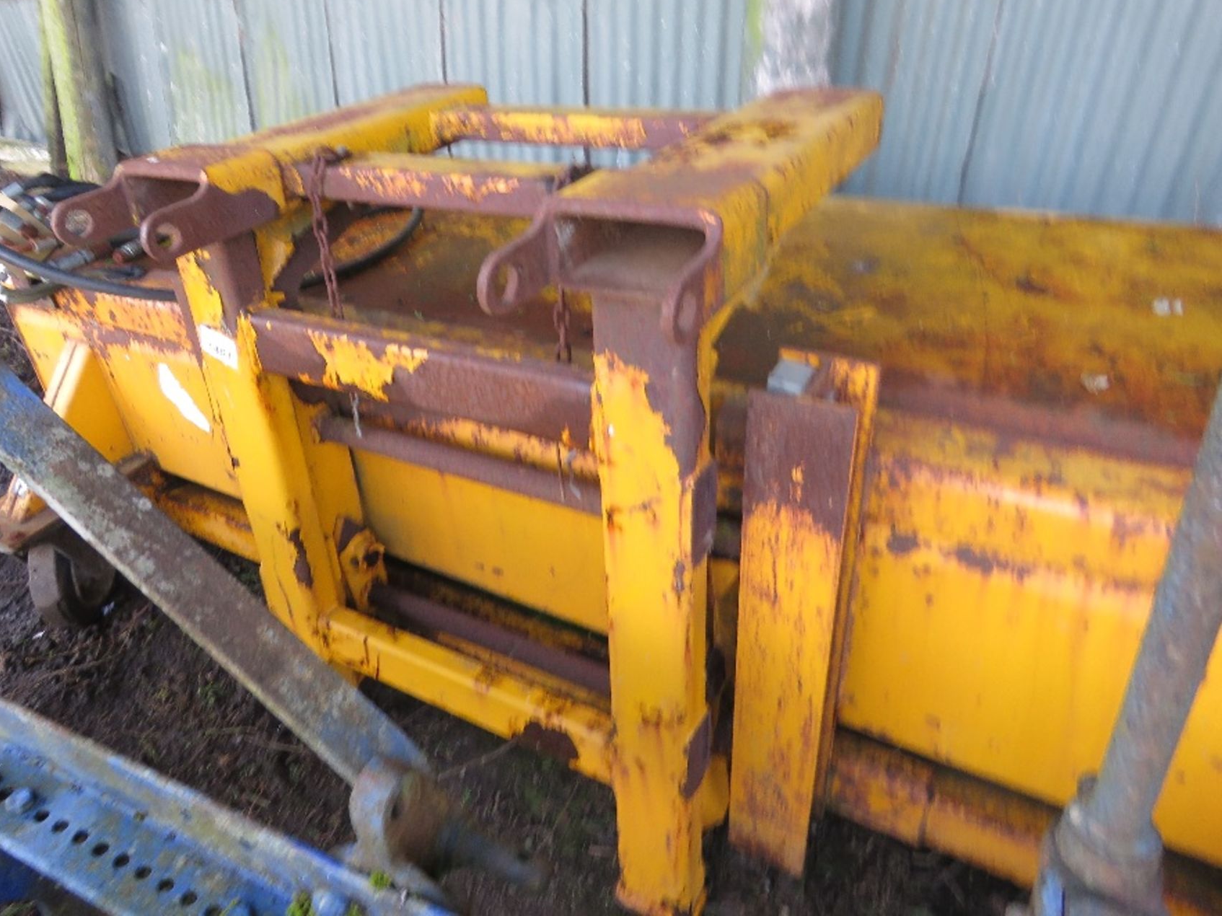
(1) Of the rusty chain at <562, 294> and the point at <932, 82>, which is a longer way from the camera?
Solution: the point at <932, 82>
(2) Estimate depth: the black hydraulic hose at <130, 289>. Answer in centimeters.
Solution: 184 cm
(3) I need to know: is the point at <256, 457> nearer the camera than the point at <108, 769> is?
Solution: no
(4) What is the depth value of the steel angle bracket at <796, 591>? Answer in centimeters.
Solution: 142 cm
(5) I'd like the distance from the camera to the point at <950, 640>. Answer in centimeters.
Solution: 144 cm
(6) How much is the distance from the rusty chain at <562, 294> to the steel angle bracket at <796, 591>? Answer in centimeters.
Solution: 48 cm
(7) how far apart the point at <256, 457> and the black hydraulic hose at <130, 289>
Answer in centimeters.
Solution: 36 cm
